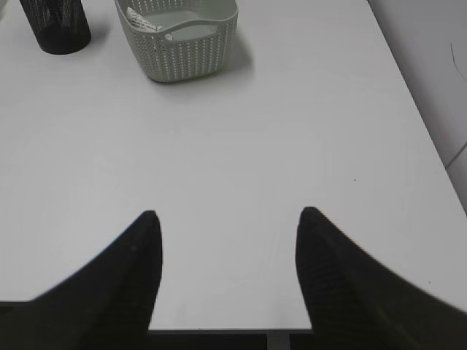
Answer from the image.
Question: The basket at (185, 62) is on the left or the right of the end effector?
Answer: left

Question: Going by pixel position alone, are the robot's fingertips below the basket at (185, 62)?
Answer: yes

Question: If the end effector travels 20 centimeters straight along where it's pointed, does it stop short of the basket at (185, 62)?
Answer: yes

